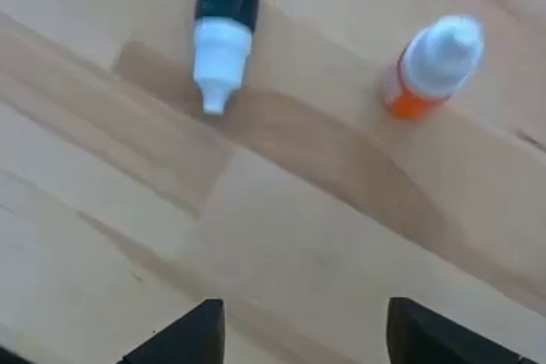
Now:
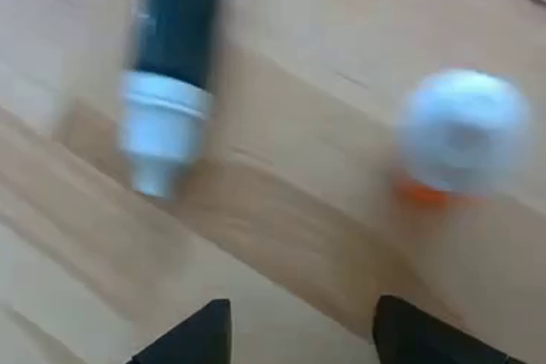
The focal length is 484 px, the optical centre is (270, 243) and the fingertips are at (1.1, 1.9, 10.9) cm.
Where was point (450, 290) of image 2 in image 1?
[428, 182]
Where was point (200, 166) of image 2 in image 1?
[240, 92]
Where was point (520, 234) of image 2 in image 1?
[467, 139]
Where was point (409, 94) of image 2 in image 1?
[390, 44]
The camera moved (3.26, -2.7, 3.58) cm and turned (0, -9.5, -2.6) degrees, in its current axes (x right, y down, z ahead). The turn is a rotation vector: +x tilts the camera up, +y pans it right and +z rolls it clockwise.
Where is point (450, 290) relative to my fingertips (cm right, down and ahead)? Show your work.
Match in image 1: (428, 182)
Lens distortion: small
With the camera's turn undone = (428, 182) rotated by (0, 9.5, 2.6) degrees = (526, 187)
Disparity in y = 187 - 290 = -103 px
Pixels from centre = 187 - 243 = -56 px
Depth = (focal length · move down - pixels from centre · move ahead) / disparity = (484 · (-2.7) - (-56) · 3.58) / (-103) = (-1306.8 - (-200.48)) / (-103) = -1106.32 / (-103) = 10.7 cm
Right of the camera = (x - centre x) · depth / focal length = (450 - 270) · 10.7 / 484 = 4.0 cm
Down from the camera = (y - centre y) · depth / focal length = (290 - 243) · 10.7 / 484 = 1.0 cm
From the fingertips = (right, down, depth) - fingertips = (4.0, 1.0, 10.7) - (1.1, 1.9, 10.9) = (2.9, -0.9, -0.2) cm
Would the fingertips close on that exact spot? maybe
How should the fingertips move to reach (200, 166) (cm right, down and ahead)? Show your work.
Match in image 1: (240, 92)
Lens distortion: small
With the camera's turn undone = (240, 92) rotated by (0, 9.5, 2.6) degrees = (327, 92)
Disparity in x = 327 - 200 = 127 px
Pixels from centre = 327 - 270 = 57 px
Depth = (focal length · move right - pixels from centre · move ahead) / disparity = (484 · 3.26 - 57 · 3.58) / 127 = (1577.84 - 204.06) / 127 = 1373.78 / 127 = 10.8 cm
Right of the camera = (x - centre x) · depth / focal length = (200 - 270) · 10.8 / 484 = -1.6 cm
Down from the camera = (y - centre y) · depth / focal length = (166 - 243) · 10.8 / 484 = -1.7 cm
From the fingertips = (right, down, depth) - fingertips = (-1.6, -1.7, 10.8) - (1.1, 1.9, 10.9) = (-2.7, -3.6, -0.1) cm
Would the fingertips close on that exact spot? no
